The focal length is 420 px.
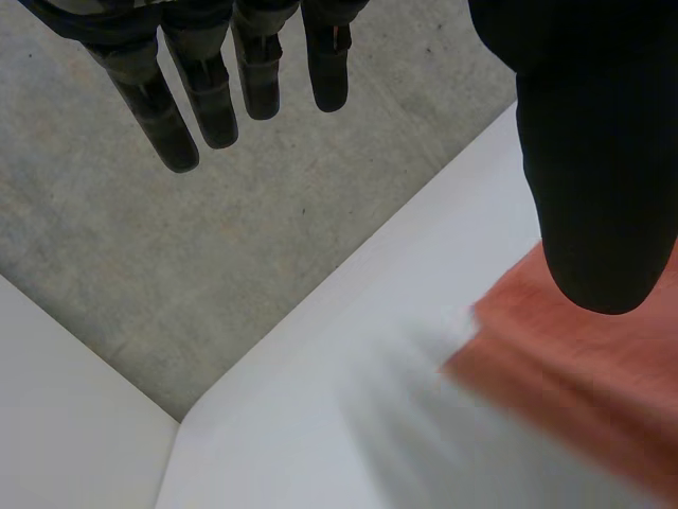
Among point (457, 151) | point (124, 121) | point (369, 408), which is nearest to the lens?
point (369, 408)

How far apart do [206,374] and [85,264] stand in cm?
23.5

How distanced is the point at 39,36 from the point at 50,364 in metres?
0.414

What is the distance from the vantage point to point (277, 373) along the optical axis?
48.7 centimetres

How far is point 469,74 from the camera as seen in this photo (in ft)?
2.145

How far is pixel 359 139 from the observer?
2.077ft

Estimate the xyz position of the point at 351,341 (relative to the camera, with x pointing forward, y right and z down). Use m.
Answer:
(0.411, 0.011, 0.083)

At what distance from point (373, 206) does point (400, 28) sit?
0.269m

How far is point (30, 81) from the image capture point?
532 mm

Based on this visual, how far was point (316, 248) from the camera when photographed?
64.4cm

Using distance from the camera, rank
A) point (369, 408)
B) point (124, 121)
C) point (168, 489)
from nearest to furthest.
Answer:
point (369, 408)
point (168, 489)
point (124, 121)

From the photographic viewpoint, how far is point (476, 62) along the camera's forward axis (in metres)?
0.653

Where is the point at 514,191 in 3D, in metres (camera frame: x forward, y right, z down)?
(0.413, 0.174, -0.066)

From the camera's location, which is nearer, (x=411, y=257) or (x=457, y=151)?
(x=411, y=257)

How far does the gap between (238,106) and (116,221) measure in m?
0.235

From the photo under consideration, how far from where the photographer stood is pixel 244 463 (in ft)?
1.227

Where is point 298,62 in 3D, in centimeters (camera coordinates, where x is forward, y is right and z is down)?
(59.7, -6.0, -28.3)

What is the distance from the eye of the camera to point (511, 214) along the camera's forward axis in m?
0.380

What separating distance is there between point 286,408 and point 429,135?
0.466 m

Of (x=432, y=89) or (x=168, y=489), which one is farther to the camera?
(x=432, y=89)

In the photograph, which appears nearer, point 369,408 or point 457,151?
point 369,408

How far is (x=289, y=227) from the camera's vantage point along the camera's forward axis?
0.631m

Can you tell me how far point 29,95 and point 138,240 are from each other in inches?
8.86
